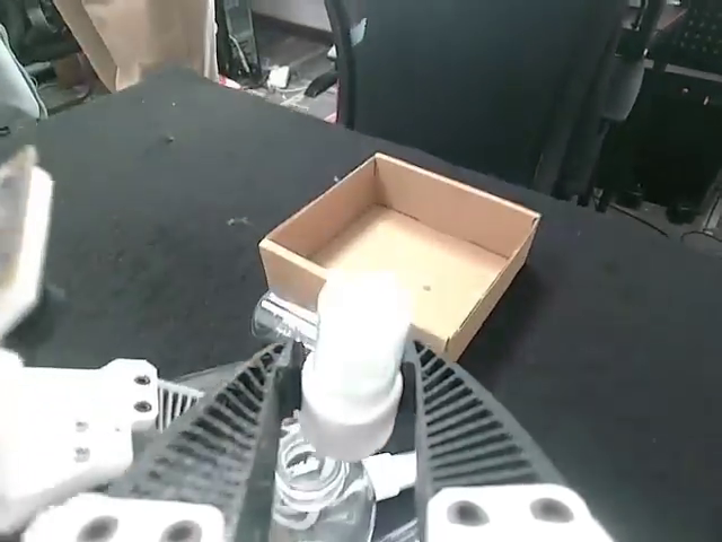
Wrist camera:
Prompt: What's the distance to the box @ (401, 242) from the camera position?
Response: Its depth is about 40.2 cm.

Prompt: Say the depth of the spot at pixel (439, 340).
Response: Estimated at 29.5 cm.

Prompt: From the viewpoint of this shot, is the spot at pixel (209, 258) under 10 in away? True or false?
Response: False.

